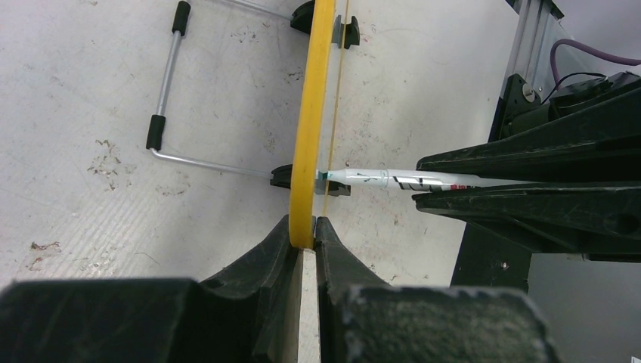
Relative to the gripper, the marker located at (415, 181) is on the right.
